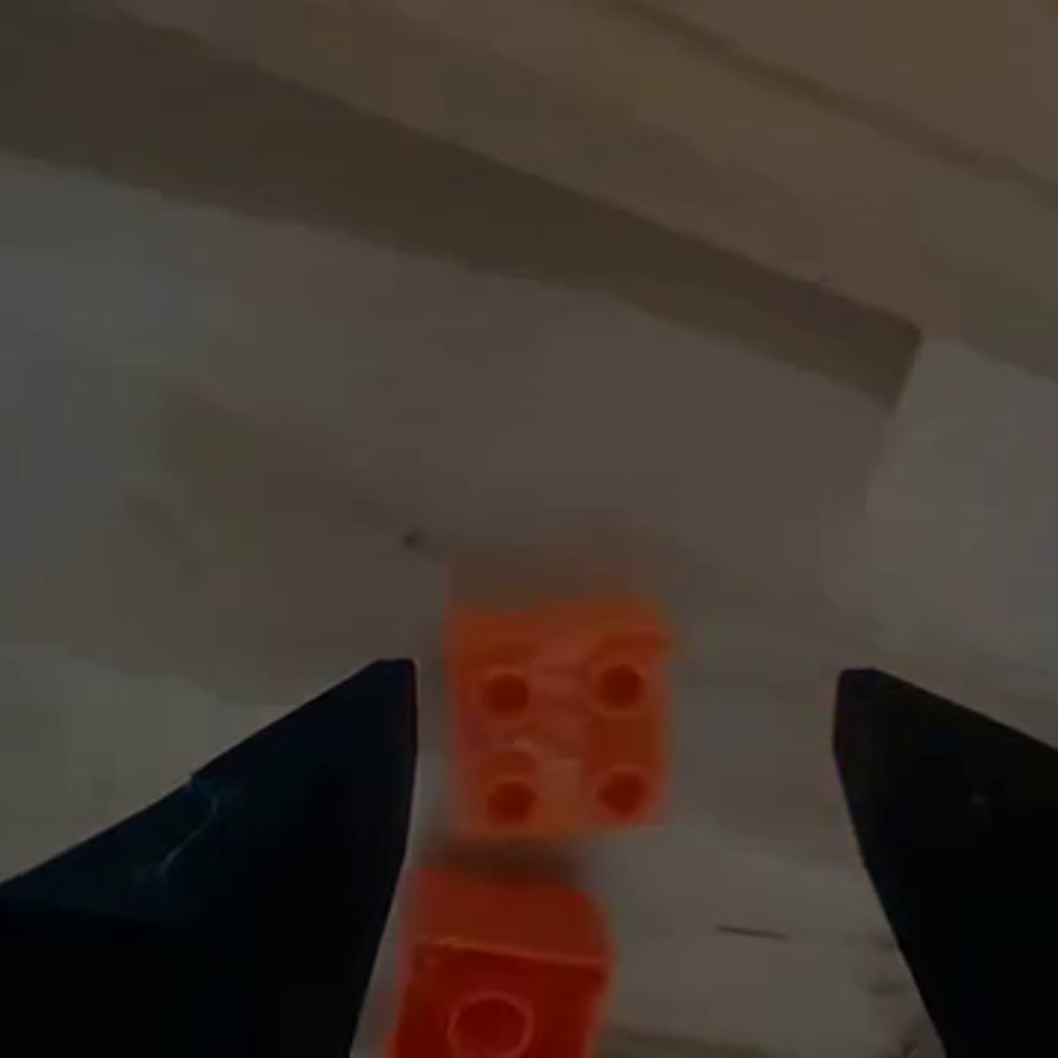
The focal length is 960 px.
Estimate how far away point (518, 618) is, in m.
0.150
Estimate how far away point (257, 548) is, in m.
0.150
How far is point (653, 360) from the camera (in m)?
0.151
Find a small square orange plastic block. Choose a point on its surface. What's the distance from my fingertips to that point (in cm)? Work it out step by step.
Where the fingertips would meet: pixel (640, 697), depth: about 10.9 cm
Small square orange plastic block: pixel (553, 665), depth: about 13.9 cm
Ahead = object depth - fingertip depth = 13.9 - 10.9 = 3.0 cm
Right of the fingertips: about -1.0 cm
Down from the fingertips: about 0.1 cm
Distance = sqrt(ahead^2 + right^2 + down^2) = sqrt(3.0^2 + (-1.0)^2 + 0.1^2) = 3.2 cm
